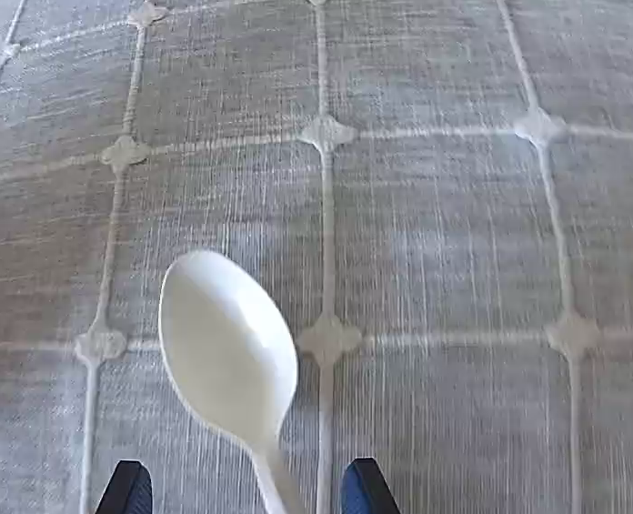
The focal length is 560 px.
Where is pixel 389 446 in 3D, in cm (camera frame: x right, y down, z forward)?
(2.1, 5.1, 14.5)

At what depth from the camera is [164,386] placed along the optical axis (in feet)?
0.519

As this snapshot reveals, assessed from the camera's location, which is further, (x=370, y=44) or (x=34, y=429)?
(x=370, y=44)

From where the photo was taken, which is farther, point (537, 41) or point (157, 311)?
point (537, 41)

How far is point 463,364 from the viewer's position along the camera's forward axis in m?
0.151

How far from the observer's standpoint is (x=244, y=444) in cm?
14.3

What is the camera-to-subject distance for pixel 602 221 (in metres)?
0.161

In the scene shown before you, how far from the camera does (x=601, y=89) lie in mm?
178

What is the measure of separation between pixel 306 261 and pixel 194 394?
0.051m

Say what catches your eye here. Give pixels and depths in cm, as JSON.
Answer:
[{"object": "desk", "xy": [519, 239], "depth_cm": 16.2}, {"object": "white spoon", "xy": [237, 348], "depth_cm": 15.0}]

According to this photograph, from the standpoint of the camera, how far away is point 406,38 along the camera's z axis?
0.195m

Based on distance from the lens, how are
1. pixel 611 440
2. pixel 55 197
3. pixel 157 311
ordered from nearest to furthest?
pixel 611 440, pixel 157 311, pixel 55 197

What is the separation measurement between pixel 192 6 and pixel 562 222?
164mm

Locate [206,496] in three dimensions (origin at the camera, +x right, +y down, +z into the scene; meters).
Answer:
(-0.030, 0.067, 0.145)

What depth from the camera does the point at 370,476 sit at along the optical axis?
0.107m

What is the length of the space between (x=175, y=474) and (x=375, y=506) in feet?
0.245

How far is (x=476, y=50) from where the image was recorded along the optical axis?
0.190 metres

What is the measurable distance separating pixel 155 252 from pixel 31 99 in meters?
0.100
